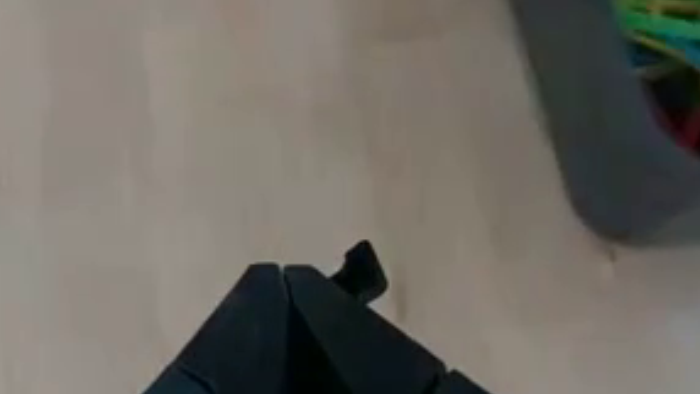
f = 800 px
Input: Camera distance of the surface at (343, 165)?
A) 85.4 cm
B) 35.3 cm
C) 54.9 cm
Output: B
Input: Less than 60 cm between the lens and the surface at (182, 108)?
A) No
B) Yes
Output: B
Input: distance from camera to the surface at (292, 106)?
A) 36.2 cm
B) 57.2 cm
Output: A
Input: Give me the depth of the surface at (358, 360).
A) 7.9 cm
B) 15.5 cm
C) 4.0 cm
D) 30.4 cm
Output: A
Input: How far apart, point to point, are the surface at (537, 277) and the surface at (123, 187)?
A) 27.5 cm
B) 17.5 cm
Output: B
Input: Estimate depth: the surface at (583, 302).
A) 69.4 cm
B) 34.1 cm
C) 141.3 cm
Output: B
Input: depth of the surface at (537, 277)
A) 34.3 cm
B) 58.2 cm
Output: A
